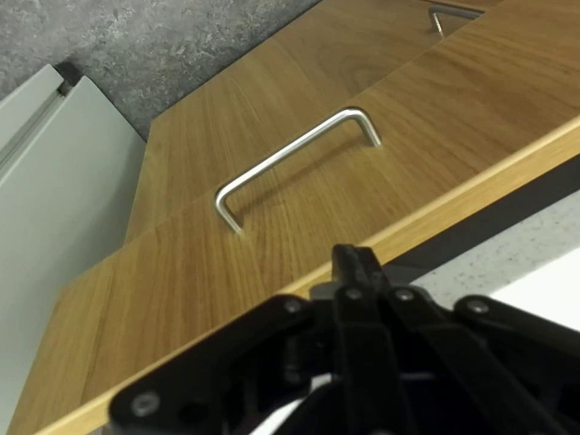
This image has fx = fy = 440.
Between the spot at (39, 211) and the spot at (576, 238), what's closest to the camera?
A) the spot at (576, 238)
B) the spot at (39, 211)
A
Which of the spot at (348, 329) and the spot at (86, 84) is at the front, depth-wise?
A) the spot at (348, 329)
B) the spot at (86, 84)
A
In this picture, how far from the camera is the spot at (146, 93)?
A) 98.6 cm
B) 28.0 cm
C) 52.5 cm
A
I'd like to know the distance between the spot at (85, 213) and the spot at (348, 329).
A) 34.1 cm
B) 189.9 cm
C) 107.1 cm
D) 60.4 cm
D
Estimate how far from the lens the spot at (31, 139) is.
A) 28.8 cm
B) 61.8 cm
B
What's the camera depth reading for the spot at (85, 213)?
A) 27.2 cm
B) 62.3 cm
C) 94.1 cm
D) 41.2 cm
B
